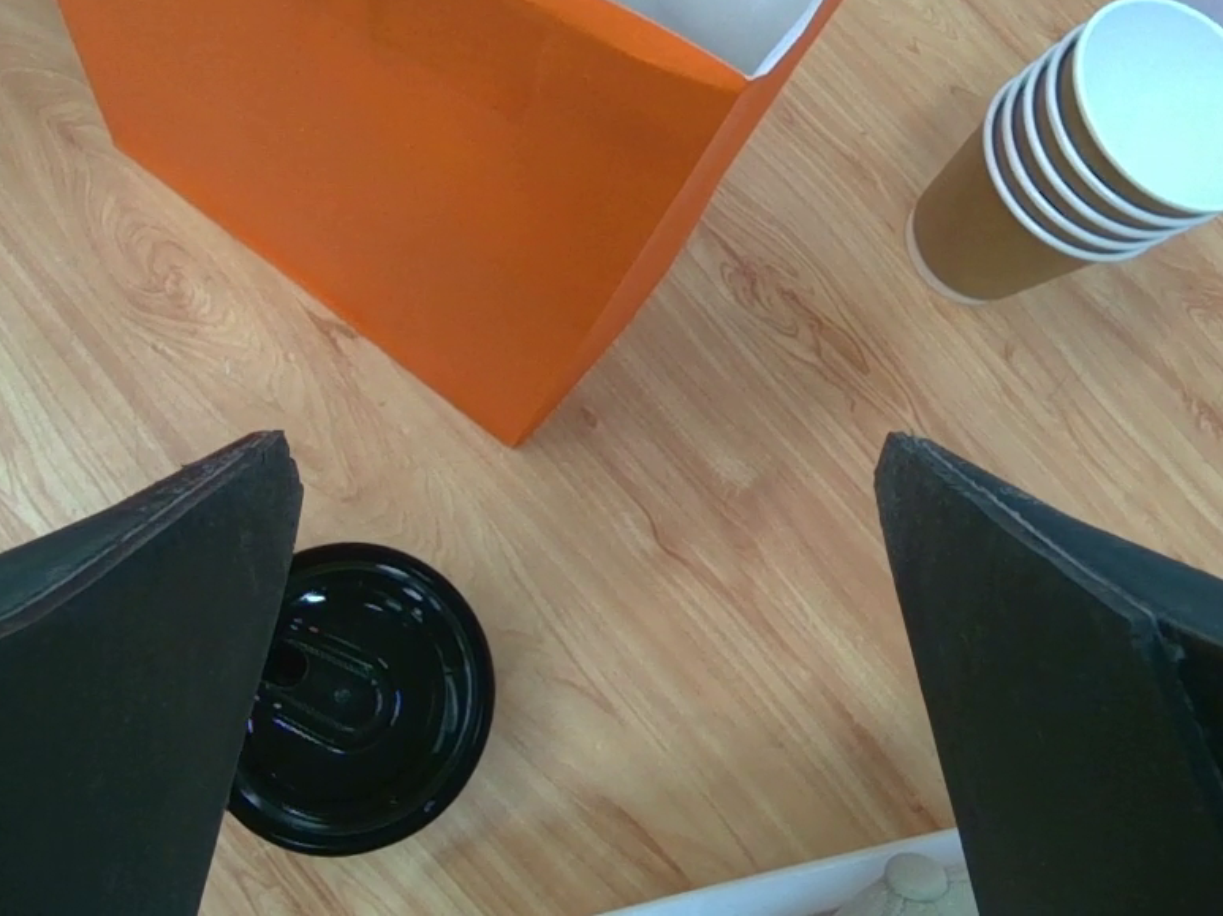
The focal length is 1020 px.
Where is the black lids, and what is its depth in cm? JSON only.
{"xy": [355, 690], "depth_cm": 31.9}
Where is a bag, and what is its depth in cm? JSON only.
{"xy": [402, 133], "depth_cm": 25.3}
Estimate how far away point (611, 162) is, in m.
0.21
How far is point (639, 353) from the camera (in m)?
0.45
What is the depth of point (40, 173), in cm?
41.4
